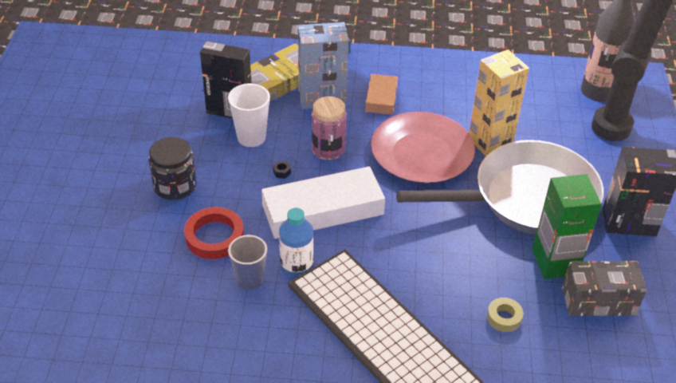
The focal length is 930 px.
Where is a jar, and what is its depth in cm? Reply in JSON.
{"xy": [328, 128], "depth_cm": 181.6}
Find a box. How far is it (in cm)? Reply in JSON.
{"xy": [326, 199], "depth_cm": 174.4}
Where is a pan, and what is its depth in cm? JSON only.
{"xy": [516, 181], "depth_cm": 184.7}
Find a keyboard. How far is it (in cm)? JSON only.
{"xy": [377, 325], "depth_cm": 158.2}
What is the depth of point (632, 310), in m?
1.61
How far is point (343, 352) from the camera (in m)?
1.56
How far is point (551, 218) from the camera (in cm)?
160.8
